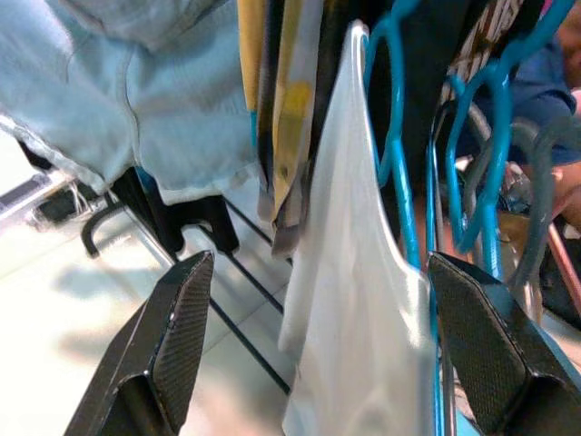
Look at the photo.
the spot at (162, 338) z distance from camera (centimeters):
7.3
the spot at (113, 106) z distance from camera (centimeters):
40.4
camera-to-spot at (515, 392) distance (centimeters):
6.8
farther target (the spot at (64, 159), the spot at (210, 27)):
spot at (64, 159)
